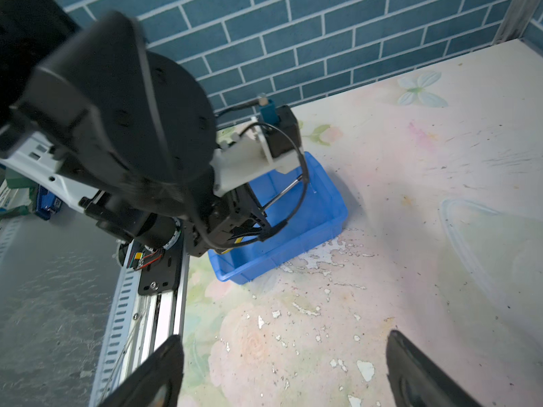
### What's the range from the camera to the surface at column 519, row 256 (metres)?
Somewhere near 0.283 m.

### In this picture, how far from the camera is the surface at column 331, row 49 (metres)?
Somewhere near 0.512 m.

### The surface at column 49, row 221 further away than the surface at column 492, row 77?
yes

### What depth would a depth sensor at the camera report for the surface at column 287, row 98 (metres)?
0.598 m, roughly.

